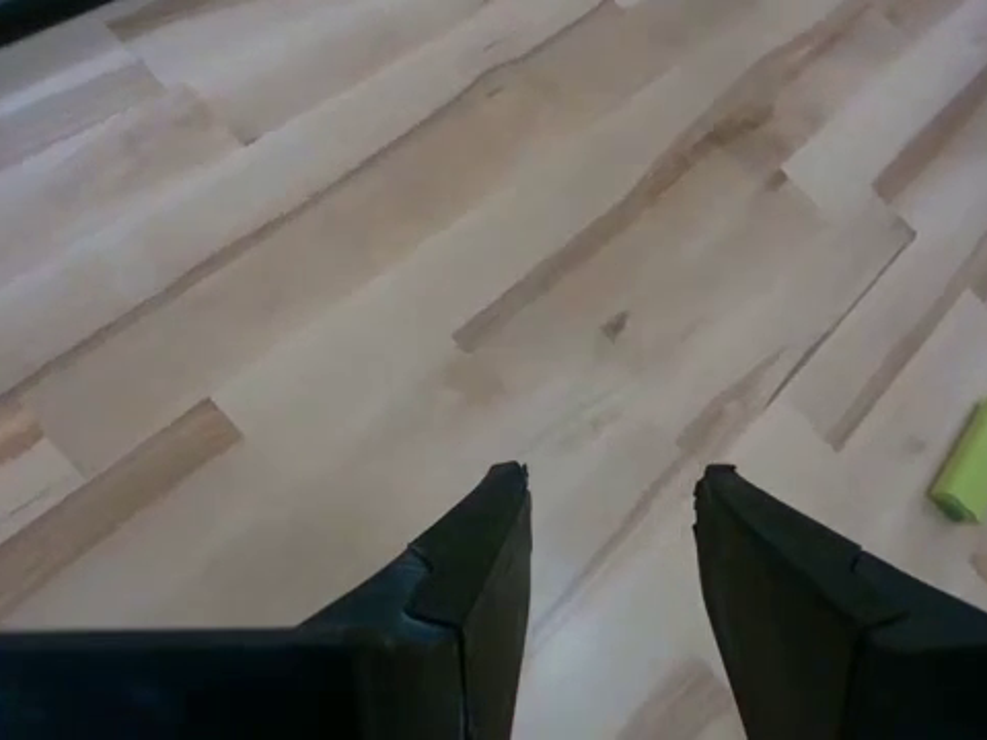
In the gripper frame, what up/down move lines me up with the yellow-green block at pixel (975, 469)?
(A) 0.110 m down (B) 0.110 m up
(A)
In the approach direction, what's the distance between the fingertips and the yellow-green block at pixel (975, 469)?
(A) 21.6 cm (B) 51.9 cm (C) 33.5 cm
(A)
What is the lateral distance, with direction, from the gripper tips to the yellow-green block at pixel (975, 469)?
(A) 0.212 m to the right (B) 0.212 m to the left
(A)
